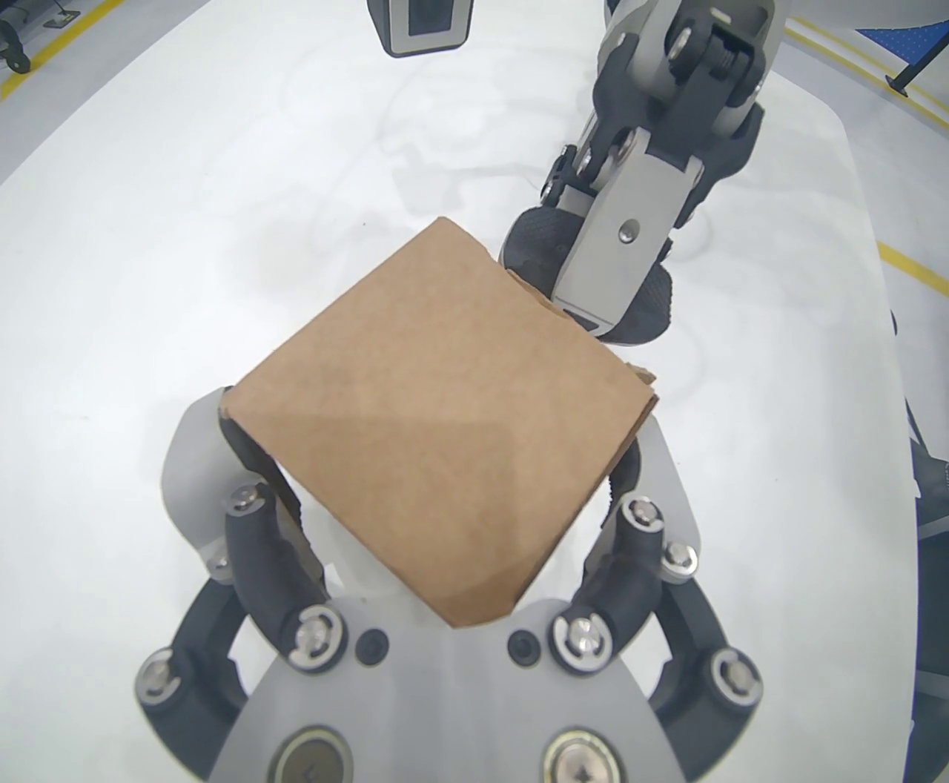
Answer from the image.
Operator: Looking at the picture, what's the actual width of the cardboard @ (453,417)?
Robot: My estimate is 8.3 cm.
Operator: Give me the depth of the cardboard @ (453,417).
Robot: It's roughly 8.9 cm from the lens.
